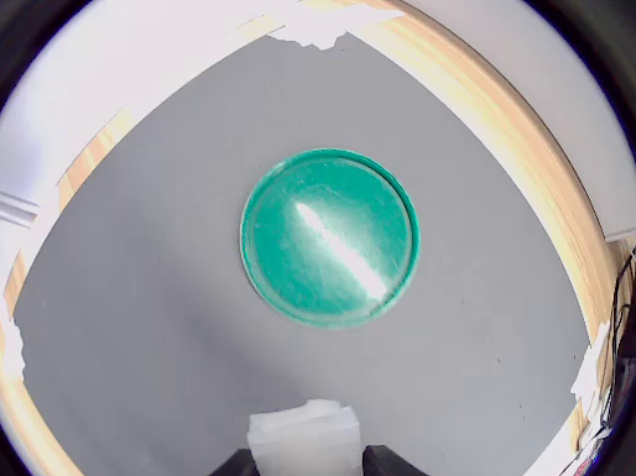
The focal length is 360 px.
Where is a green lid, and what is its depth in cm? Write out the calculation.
Location: (330, 235)
Edges: (240, 238), (418, 238)
Size in pixels = 418 - 240 = 178 px
Actual size ~ 8.7 cm
Depth = focal length * actual size / size in pixels = 360 * 8.7 / 178 = 17.6 cm
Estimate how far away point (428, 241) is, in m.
0.17
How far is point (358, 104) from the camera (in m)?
0.18
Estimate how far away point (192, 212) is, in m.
0.17
